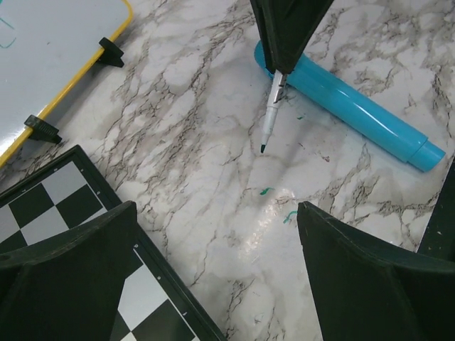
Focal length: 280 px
How far do I need to slide sideways to line up with the marker located at (x=275, y=96)? right: 4.1 centimetres
6 centimetres forward along the gripper axis — would that still leave it short of the marker located at (x=275, y=96)? yes
